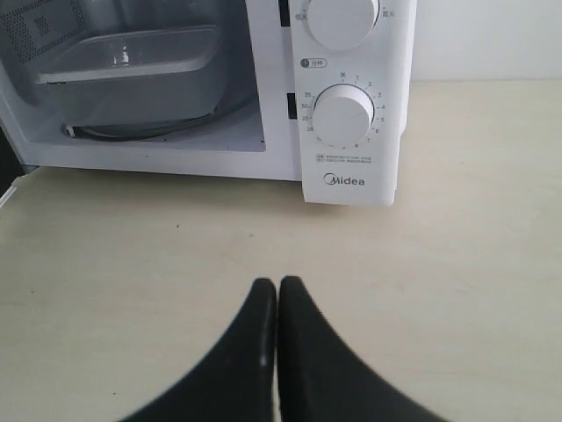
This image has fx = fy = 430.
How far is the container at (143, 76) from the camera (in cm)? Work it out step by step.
True size ≈ 18.5 cm
Edge pixels: (48, 87), (224, 69)
Apparent size = sqrt((224 - 48)^2 + (87 - 69)^2) = 177 px
Distance = focal length * true size / apparent size = 430 * 18.5 / 177 = 44.9 cm
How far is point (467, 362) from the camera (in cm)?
28.3
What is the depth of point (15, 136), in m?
0.493
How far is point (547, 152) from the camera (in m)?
0.465
